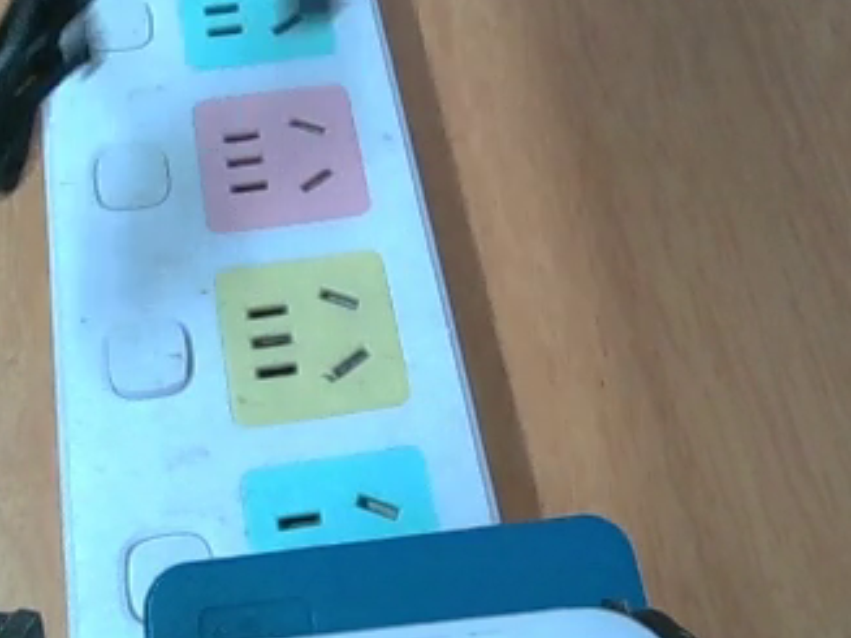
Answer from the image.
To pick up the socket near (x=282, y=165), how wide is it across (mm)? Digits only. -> 33
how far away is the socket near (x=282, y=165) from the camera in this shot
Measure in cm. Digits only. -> 21.5
